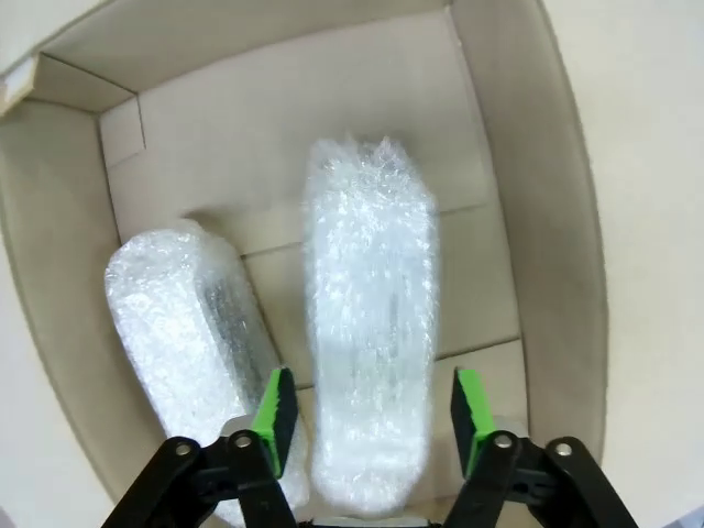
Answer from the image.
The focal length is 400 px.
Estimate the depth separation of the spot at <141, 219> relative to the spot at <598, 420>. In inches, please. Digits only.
3.1
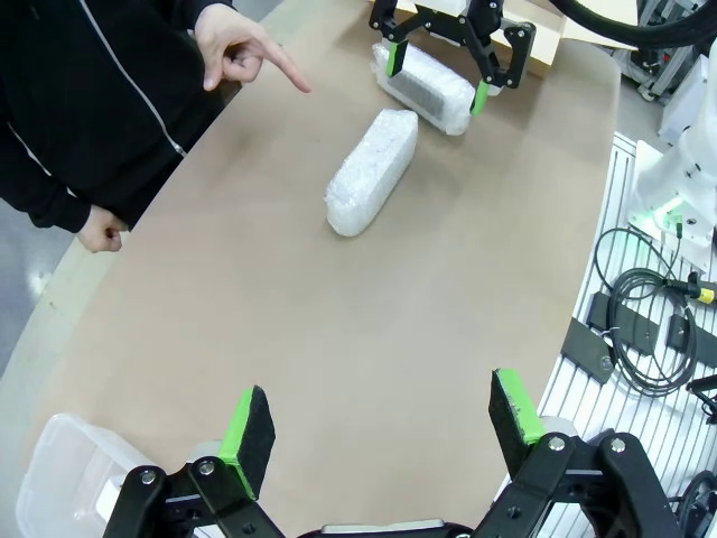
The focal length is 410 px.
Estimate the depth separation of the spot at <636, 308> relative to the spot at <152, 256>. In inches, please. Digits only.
3.5
